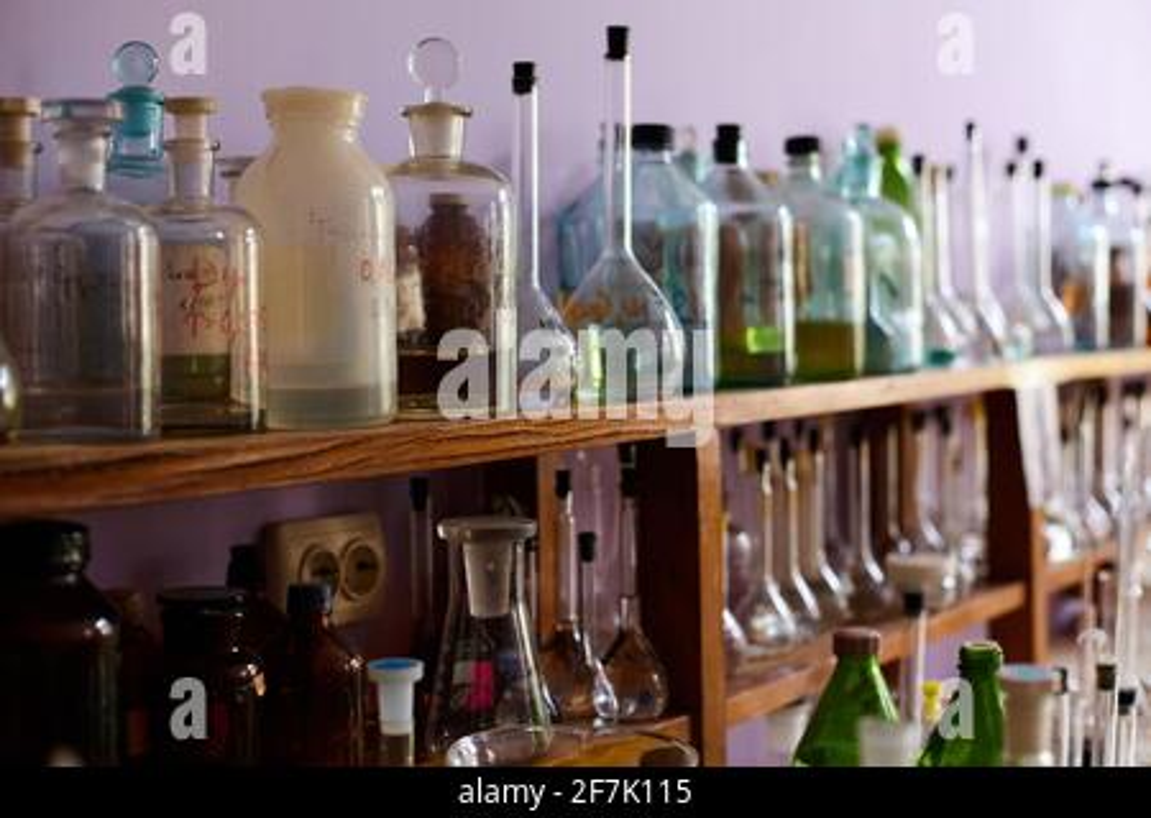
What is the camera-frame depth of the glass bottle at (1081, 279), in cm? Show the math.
Edge pixels: (1090, 190), (1090, 350)
Actual size across the line of sight ≈ 23.1 cm
Size in the image = 350 − 190 = 160 px
Focal length ≈ 1570 px
Distance from the camera = focal length × actual size / size in the image = 1570 × 23.1 / 160 = 226.7 cm
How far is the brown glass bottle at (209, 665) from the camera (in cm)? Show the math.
Edge pixels: (214, 586), (208, 764)
Actual size across the line of sight ≈ 11.2 cm
Size in the image = √((214 − 208)² + (764 − 586)²) = 178 px
Distance from the camera = focal length × actual size / size in the image = 1570 × 11.2 / 178 = 98.8 cm
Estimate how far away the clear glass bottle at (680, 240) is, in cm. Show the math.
Edge pixels: (642, 123), (704, 391)
Actual size across the line of sight ≈ 24.6 cm
Size in the image = √((704 − 642)² + (391 − 123)²) = 275 px
Distance from the camera = focal length × actual size / size in the image = 1570 × 24.6 / 275 = 140.4 cm
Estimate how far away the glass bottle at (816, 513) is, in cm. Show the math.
Edge pixels: (803, 427), (834, 628)
Actual size across the line of sight ≈ 22.9 cm
Size in the image = √((834 − 803)² + (628 − 427)²) = 203 px
Distance from the camera = focal length × actual size / size in the image = 1570 × 22.9 / 203 = 177.1 cm
